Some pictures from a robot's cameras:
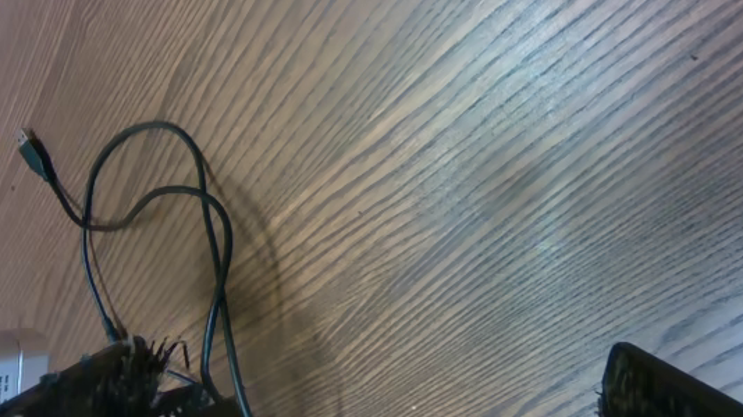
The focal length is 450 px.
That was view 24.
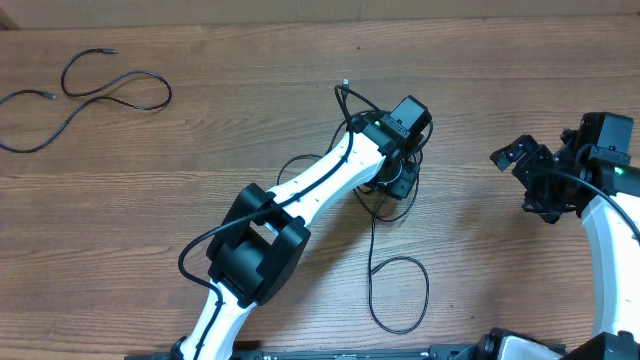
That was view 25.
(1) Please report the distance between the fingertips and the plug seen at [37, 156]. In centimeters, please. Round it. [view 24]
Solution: Something like 42 cm.
